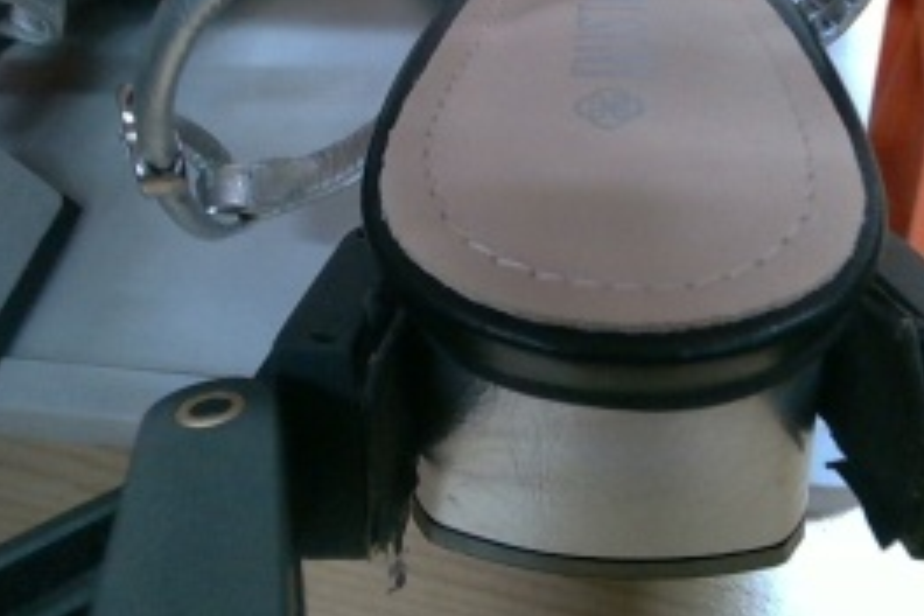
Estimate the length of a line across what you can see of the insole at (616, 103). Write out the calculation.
Real size ~ 4.8 cm
Opposite edges: (407, 103), (831, 103)
Apparent size = 831 - 407 = 424 px
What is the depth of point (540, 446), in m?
0.073
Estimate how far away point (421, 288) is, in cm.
7.0
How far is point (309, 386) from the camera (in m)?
0.068
